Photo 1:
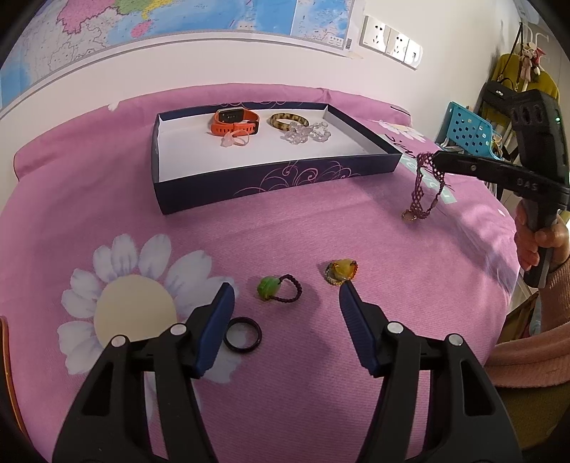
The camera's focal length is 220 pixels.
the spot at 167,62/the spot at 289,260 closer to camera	spot at 289,260
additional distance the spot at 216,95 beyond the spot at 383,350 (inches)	10
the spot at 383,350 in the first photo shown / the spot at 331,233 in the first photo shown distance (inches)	5
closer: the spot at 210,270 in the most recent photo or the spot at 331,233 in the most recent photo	spot at 210,270 in the most recent photo
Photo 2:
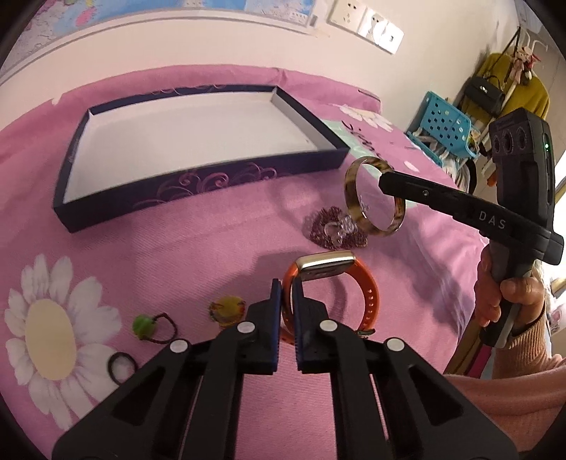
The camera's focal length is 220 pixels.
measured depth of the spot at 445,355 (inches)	6
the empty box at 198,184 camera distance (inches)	6
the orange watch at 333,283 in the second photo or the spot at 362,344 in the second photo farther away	orange watch at 333,283 in the second photo
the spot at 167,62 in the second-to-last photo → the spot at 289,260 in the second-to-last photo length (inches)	15
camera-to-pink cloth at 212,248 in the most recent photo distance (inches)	6
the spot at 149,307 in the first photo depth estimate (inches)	4
